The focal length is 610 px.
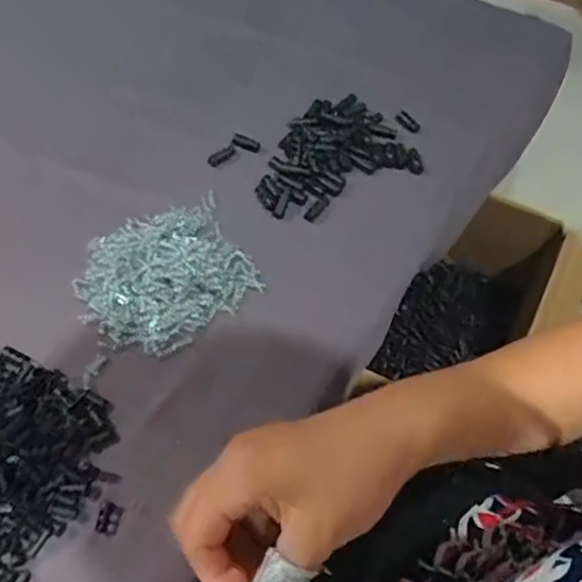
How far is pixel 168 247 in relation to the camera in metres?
0.44

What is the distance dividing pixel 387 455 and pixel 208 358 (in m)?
0.17

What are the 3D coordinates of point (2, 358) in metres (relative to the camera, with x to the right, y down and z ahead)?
(-0.192, 0.045, 0.408)

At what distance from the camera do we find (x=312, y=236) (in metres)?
0.49

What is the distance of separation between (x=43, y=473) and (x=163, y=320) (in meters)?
0.12

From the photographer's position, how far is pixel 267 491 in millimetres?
280

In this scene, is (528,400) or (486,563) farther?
(486,563)

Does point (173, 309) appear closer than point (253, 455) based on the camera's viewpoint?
No

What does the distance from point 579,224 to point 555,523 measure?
980mm

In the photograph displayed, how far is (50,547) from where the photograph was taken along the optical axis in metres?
0.34

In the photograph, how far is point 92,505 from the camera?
0.36m

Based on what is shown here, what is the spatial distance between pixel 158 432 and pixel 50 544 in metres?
0.09

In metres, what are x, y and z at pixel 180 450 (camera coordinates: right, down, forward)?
(-0.069, 0.100, 0.383)

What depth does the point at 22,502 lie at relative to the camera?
0.35 meters

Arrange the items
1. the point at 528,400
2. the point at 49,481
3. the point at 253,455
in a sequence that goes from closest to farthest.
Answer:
1. the point at 253,455
2. the point at 528,400
3. the point at 49,481

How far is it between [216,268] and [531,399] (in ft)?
0.76

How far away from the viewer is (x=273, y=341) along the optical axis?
0.42 metres

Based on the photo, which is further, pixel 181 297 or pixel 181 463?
pixel 181 297

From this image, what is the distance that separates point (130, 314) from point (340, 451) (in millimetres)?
201

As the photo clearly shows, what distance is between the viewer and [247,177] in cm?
50.9

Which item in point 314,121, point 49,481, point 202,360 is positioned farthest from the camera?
point 314,121

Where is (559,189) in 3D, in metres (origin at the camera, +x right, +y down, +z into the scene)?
(0.502, -0.190, 1.149)

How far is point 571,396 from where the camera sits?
12.80 inches
